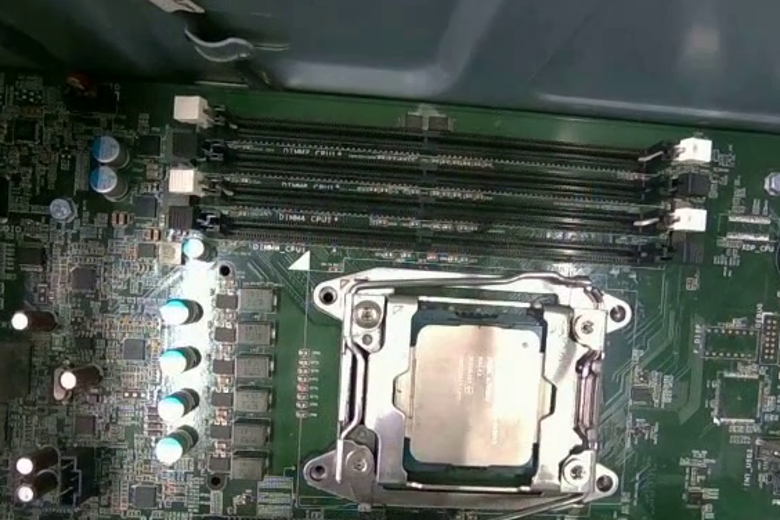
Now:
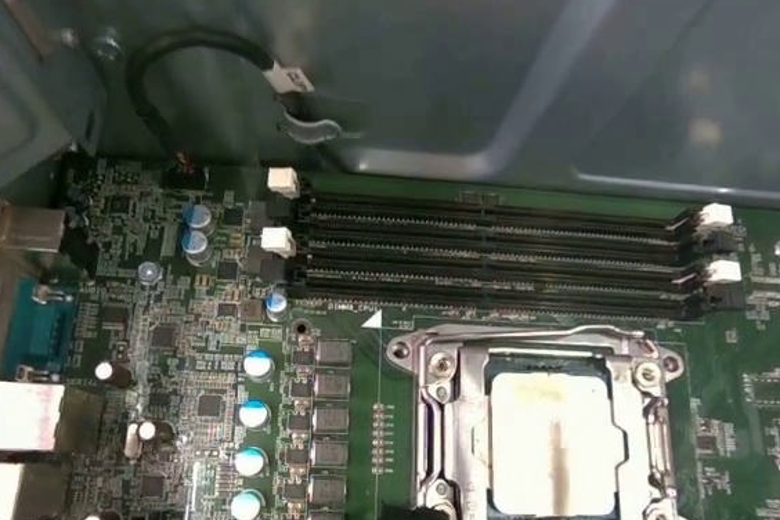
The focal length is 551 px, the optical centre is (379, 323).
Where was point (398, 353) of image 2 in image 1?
[326, 298]
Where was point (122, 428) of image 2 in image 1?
[51, 370]
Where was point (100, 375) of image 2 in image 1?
[16, 326]
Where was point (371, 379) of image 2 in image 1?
[297, 324]
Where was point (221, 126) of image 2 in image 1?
[117, 44]
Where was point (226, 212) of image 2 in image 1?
[141, 139]
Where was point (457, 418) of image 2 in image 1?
[380, 368]
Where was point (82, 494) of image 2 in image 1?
[20, 431]
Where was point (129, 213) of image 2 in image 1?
[36, 140]
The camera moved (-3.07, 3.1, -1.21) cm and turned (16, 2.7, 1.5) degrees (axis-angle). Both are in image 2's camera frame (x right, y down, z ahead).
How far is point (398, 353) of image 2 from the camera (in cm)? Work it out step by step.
In image 1: (326, 298)
Lens distortion: small
Corrected for the turn = (326, 298) rotated by (-16, -2.7, -1.5) degrees = (299, 456)
Parallax in y = 456 - 353 = 103 px
Pixels from centre = 456 - 323 = 133 px
Depth = (focal length · move down - pixels from centre · move ahead) / parallax = (551 · 3.1 - 133 · (-1.21)) / 103 = (1708.1 - (-160.93)) / 103 = 1869.03 / 103 = 18.1 cm
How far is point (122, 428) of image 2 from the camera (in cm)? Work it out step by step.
In image 1: (51, 370)
Lens distortion: small
Corrected for the turn = (51, 370) rotated by (-16, -2.7, -1.5) degrees = (-7, 548)
Parallax in x = -7 - 122 = -129 px
Pixels from centre = -7 - 379 = -386 px
Depth = (focal length · move right - pixels from centre · move ahead) / parallax = (551 · (-3.07) - (-386) · (-1.21)) / (-129) = (-1691.57 - 467.06) / (-129) = -2158.63 / (-129) = 16.7 cm
